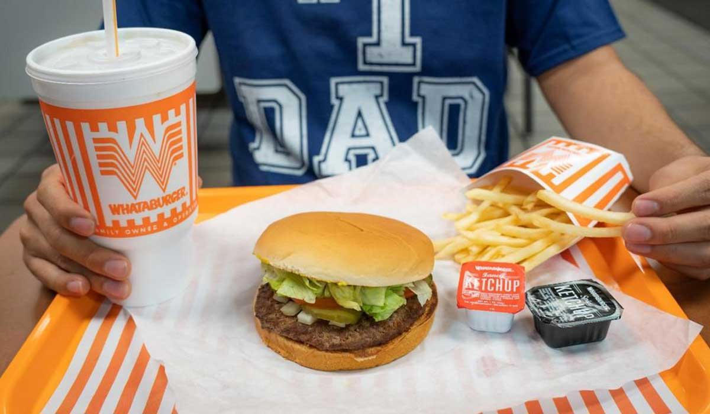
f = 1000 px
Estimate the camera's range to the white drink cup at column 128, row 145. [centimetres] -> 64.0cm.
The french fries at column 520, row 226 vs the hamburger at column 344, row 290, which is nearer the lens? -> The hamburger.
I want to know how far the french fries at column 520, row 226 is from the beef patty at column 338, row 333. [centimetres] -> 18.5cm.
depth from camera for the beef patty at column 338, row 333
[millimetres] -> 677mm.
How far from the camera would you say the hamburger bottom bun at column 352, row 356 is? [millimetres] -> 666mm.
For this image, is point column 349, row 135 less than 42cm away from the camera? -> No.
